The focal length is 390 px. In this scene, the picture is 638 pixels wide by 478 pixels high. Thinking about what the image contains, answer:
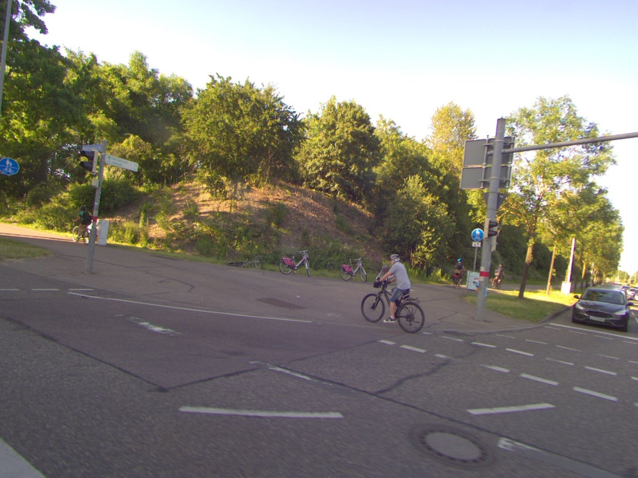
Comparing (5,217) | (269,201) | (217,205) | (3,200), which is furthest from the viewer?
(3,200)

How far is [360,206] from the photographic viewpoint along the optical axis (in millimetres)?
38256

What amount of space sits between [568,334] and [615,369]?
4500 millimetres

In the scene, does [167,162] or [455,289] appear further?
[167,162]

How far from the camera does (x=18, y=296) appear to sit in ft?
24.1

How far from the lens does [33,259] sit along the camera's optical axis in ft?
39.6

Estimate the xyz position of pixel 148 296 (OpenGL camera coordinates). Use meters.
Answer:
(-4.01, -1.30, -9.40)

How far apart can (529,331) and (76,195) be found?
2653cm

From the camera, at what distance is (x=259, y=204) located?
2669 cm

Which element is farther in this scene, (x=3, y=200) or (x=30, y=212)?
(x=3, y=200)

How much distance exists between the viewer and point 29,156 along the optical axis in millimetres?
32320

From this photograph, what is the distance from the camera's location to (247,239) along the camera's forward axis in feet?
70.3

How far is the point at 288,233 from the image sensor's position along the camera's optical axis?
23663 millimetres

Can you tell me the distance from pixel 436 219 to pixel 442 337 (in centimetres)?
2105

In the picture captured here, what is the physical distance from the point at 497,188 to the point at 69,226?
22313mm

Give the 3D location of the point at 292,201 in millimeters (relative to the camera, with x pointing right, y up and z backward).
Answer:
(-1938, 2644, -29363)

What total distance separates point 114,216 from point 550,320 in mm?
25208

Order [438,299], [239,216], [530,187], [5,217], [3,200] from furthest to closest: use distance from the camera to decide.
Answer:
1. [3,200]
2. [5,217]
3. [239,216]
4. [530,187]
5. [438,299]

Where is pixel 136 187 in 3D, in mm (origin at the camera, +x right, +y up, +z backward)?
(-13509, 3653, -30021)

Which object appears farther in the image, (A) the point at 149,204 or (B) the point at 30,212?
(B) the point at 30,212

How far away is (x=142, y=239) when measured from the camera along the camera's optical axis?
20954 mm

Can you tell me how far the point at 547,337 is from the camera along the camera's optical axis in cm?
1049

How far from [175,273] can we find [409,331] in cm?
813
